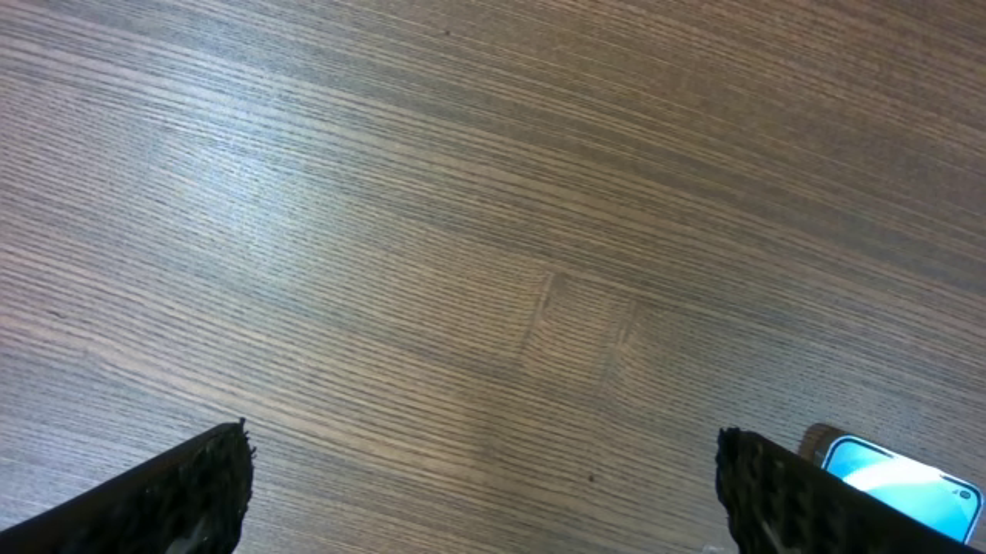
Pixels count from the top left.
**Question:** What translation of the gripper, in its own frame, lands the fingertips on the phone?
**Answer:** 0.175 metres to the right, 0.098 metres down, 0.080 metres forward

